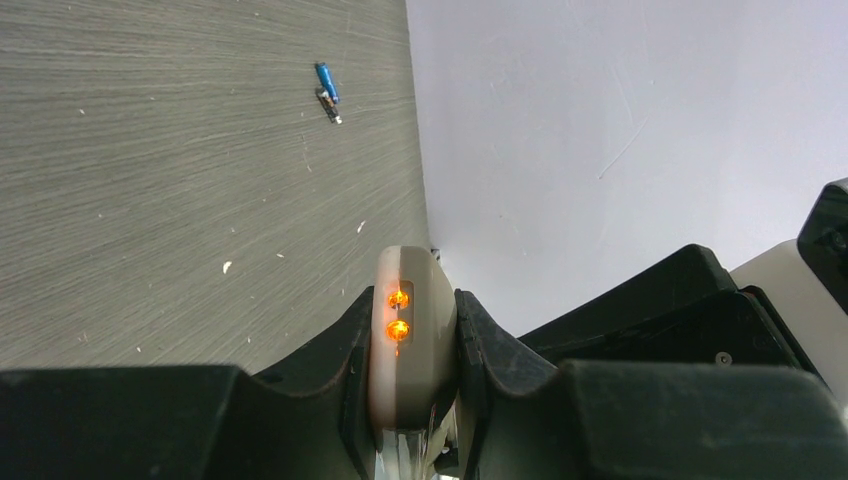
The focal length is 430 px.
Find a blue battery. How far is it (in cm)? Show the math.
Position in the image: (322, 69)
Opposite edges: (320, 63), (335, 102)
Size in the image = sqrt((335 - 320)**2 + (102 - 63)**2) = 42 px
True size ~ 4.1 cm
Depth = focal length * true size / size in the image = 430 * 4.1 / 42 = 42.0 cm
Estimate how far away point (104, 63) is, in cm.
22.9
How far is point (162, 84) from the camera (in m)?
0.263
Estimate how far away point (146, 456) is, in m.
0.030
